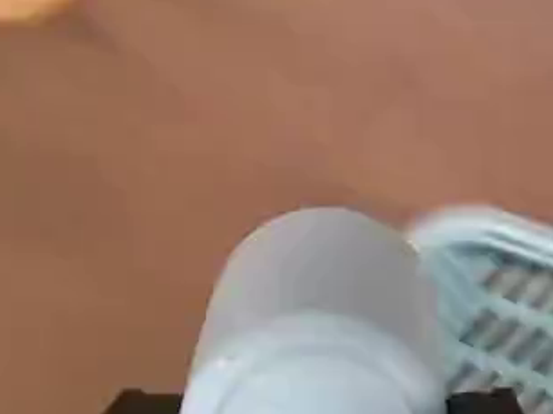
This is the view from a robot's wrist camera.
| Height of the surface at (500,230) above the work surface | 15.5 cm |
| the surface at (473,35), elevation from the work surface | 0.0 cm |
